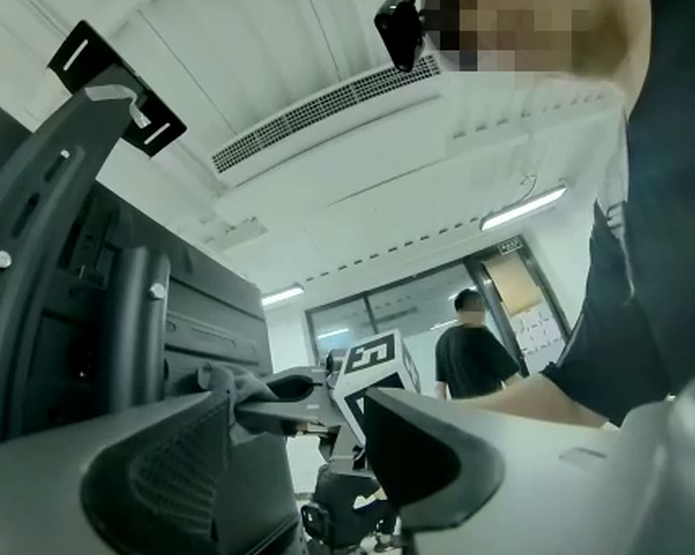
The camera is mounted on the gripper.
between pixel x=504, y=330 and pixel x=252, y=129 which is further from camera pixel x=504, y=330
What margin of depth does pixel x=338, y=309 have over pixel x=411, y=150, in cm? about 232 cm
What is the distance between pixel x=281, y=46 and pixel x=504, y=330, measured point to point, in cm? about 382 cm
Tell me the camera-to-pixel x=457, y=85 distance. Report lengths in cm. about 148 cm
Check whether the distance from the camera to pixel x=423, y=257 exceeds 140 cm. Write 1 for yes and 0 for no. 1
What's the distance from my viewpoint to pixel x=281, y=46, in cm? about 98 cm
